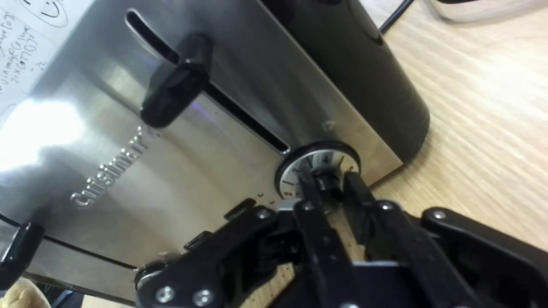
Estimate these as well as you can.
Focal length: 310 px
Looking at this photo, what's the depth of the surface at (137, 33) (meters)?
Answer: around 0.116 meters
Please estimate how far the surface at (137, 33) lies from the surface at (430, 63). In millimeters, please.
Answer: around 204 millimeters
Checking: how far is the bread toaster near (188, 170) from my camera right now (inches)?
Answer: around 6.4 inches
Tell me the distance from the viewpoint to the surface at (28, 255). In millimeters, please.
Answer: around 157 millimeters
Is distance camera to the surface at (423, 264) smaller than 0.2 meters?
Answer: yes
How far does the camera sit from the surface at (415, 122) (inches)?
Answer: around 7.1 inches
